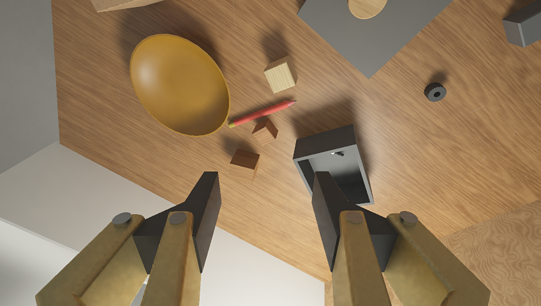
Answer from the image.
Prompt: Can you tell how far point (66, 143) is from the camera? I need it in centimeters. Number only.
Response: 61.6

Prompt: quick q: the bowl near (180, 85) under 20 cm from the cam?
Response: no

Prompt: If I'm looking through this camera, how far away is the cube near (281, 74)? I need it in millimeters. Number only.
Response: 347

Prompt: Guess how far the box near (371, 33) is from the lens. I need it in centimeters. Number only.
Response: 30.3

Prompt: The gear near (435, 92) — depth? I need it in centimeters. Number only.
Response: 33.8

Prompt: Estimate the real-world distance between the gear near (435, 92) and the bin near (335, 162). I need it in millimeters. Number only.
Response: 208

